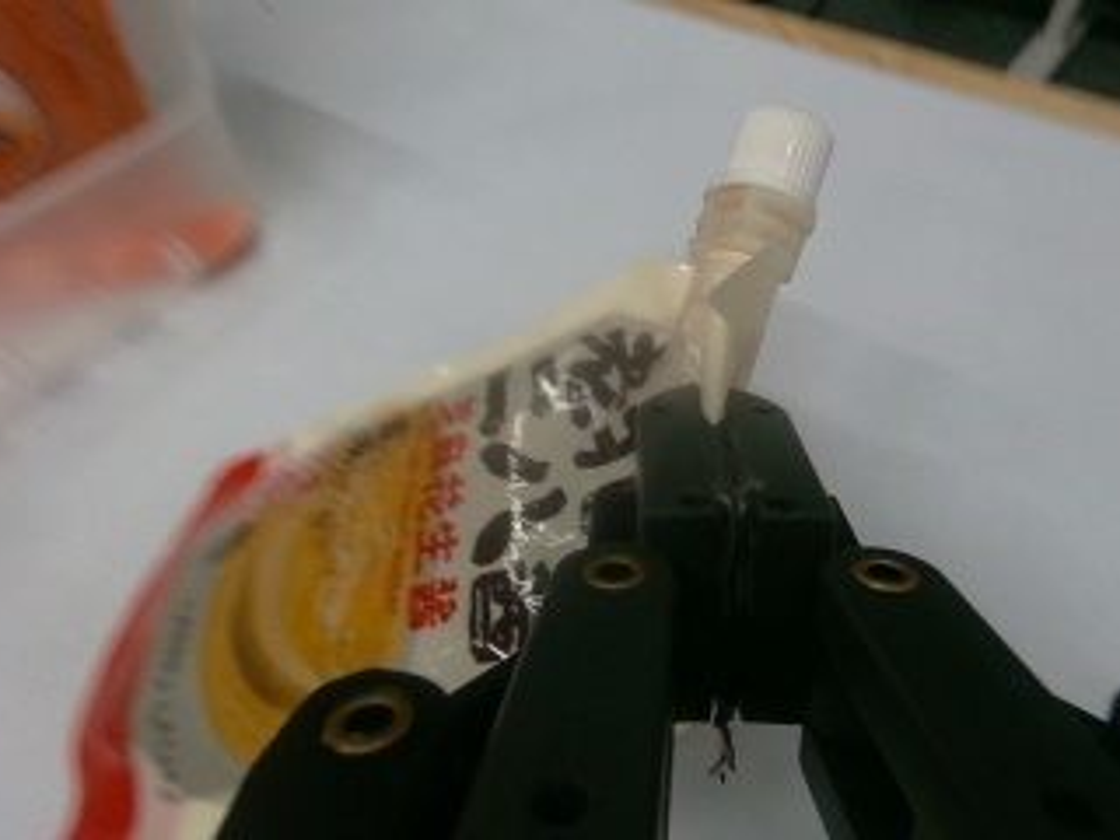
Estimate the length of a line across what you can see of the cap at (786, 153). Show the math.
Real size ≈ 1.3 cm
Opposite edges: (738, 143), (827, 162)
Size in pixels = sqrt((827 - 738)^2 + (162 - 143)^2) = 91 px
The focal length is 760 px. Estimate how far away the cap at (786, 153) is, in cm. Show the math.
Distance from the camera = focal length * real size / size in pixels = 760 * 1.3 / 91 = 10.9 cm
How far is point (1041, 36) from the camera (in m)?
1.351
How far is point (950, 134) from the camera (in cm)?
25.7
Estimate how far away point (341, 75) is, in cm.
30.2
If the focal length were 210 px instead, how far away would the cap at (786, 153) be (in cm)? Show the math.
Distance from the camera = focal length * real size / size in pixels = 210 * 1.3 / 91 = 3.0 cm
